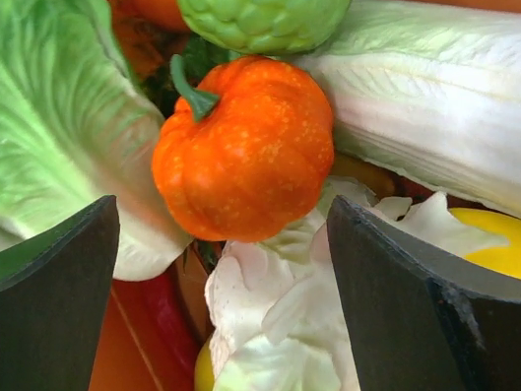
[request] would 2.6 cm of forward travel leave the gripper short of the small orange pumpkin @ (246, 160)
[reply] no
